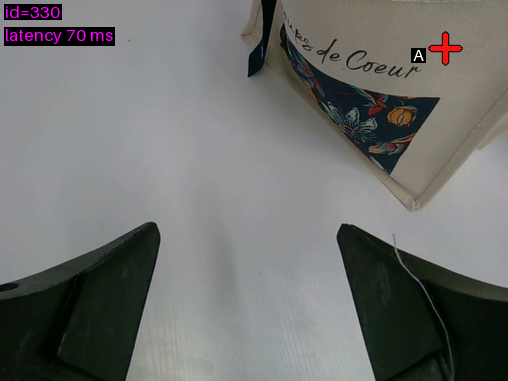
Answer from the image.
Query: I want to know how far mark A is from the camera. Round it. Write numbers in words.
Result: twenty-one centimetres
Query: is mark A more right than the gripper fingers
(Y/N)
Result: Y
